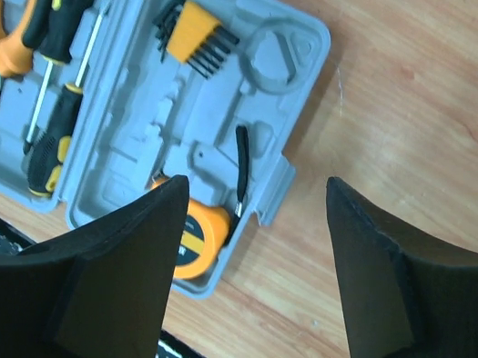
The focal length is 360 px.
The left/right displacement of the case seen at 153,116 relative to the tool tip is 76 millimeters left.
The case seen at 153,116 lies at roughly 245 millimeters from the camera.
